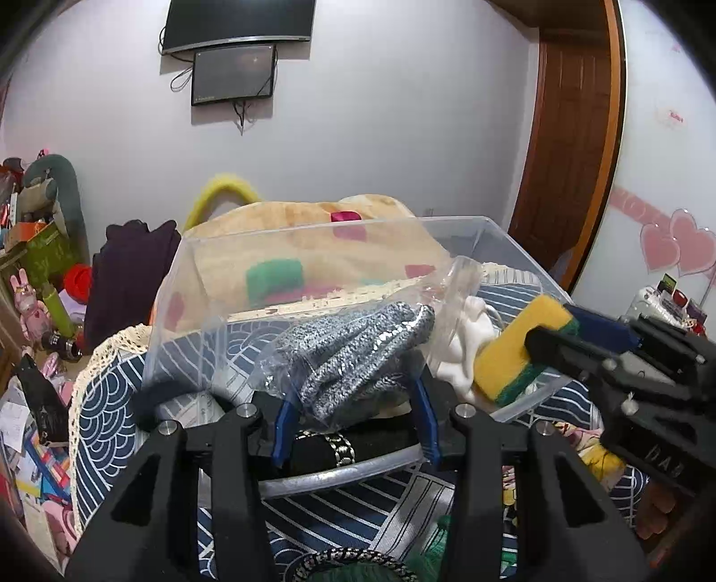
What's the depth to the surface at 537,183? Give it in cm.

171.0cm

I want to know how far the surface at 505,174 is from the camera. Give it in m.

1.856m

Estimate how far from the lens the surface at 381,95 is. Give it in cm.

122.6cm

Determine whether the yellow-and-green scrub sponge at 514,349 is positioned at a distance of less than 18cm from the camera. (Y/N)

Y

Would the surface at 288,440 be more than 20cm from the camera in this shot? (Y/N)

N

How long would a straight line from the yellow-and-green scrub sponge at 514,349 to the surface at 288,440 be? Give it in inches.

4.5in

